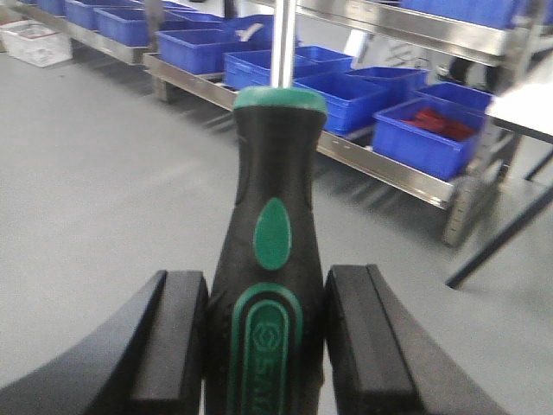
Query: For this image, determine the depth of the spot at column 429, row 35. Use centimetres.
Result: 135.4
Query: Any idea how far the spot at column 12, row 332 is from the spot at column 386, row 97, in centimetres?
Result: 177.0
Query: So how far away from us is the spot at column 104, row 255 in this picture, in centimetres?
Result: 167.4
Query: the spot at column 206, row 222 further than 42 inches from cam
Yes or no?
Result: Yes.
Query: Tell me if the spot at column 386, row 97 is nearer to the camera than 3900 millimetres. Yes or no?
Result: Yes.
